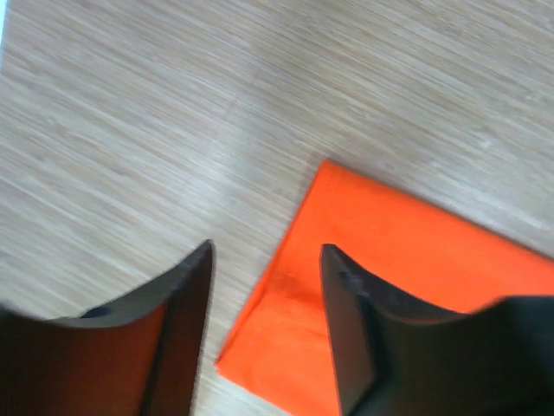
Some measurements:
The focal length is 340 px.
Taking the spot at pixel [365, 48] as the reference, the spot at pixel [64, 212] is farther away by 79 millimeters.
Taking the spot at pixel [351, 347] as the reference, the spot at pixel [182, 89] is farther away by 137 millimeters.
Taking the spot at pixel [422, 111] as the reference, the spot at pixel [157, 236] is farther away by 64 millimeters.
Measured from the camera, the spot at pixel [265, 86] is 223 millimeters away.
